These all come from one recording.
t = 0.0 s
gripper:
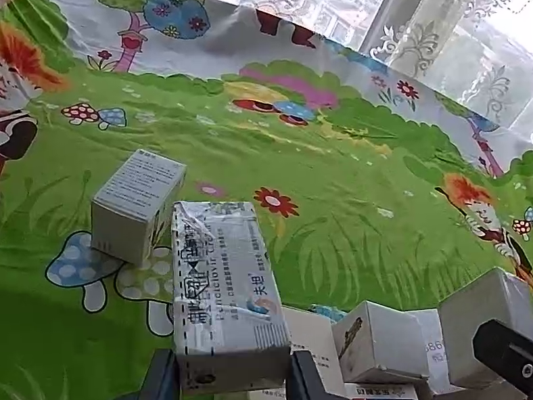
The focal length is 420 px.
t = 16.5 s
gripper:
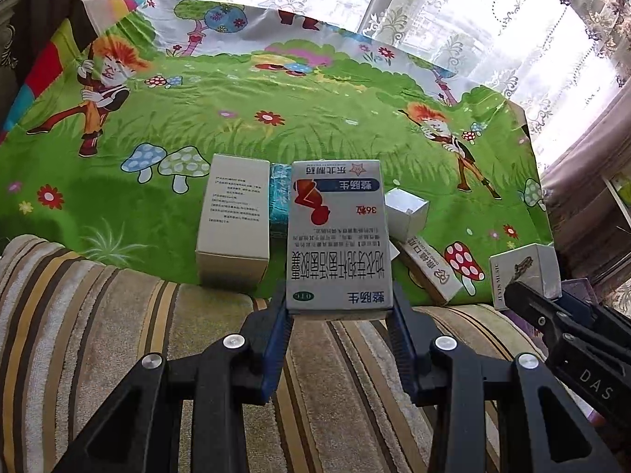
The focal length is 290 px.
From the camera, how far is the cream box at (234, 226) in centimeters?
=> 18.3 cm
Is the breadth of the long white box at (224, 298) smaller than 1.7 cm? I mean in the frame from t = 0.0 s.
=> nope
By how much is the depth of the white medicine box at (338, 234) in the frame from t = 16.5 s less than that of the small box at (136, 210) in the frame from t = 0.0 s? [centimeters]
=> 13.6 cm
